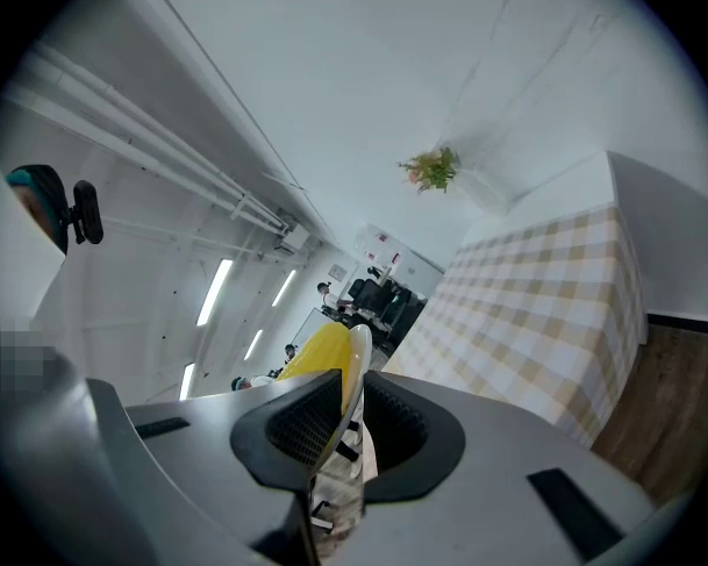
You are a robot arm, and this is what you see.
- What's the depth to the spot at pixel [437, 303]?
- 59.0 cm
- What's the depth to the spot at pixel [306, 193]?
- 168.0 cm
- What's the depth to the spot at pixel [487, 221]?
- 52.2 cm
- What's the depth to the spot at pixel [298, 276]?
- 429.0 cm
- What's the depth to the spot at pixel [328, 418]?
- 8.7 cm
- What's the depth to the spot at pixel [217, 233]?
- 218.1 cm
